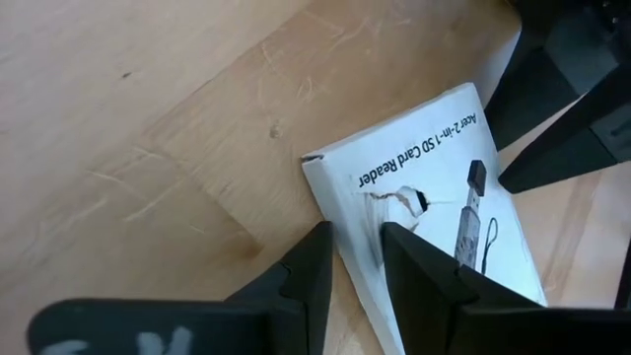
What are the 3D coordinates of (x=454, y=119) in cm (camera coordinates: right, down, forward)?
(5.4, -2.5, 12.7)

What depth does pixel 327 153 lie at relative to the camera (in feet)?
0.320

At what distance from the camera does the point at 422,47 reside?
0.445 ft

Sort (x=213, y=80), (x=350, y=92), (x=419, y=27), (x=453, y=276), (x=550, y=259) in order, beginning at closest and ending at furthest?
(x=453, y=276) < (x=213, y=80) < (x=350, y=92) < (x=419, y=27) < (x=550, y=259)

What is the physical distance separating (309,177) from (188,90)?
43 millimetres

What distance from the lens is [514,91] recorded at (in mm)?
143

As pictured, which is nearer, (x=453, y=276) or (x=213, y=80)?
(x=453, y=276)

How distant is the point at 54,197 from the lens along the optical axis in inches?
2.79

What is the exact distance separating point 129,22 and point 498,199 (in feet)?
0.490

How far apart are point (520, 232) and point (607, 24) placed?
94mm

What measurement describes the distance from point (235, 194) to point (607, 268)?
9.97 inches

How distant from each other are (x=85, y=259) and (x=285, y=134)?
61mm

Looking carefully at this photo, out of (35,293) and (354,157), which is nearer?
(35,293)

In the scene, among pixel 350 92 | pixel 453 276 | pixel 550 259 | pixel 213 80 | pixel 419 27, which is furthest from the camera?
pixel 550 259

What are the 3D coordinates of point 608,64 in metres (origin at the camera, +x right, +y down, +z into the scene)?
(0.125, -0.050, 0.136)

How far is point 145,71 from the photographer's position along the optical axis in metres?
0.082

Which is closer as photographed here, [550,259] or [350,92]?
[350,92]

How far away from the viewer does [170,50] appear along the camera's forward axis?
0.086m

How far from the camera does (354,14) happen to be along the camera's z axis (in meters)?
0.118

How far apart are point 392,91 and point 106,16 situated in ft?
0.309

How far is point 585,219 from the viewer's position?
7.84 inches

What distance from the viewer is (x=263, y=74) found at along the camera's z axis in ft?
0.323

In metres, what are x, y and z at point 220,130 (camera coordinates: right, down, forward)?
(-0.028, -0.014, 0.091)
